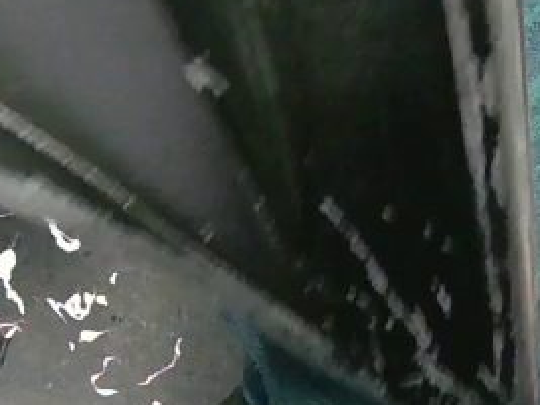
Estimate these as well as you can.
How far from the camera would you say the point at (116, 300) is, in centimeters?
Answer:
17.8 centimeters
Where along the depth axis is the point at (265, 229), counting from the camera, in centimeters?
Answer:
8.0 centimeters
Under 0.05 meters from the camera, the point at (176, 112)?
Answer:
Nope
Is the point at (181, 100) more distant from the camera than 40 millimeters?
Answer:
Yep
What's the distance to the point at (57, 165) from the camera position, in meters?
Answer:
0.083 meters
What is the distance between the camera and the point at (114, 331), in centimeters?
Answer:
17.7 centimeters
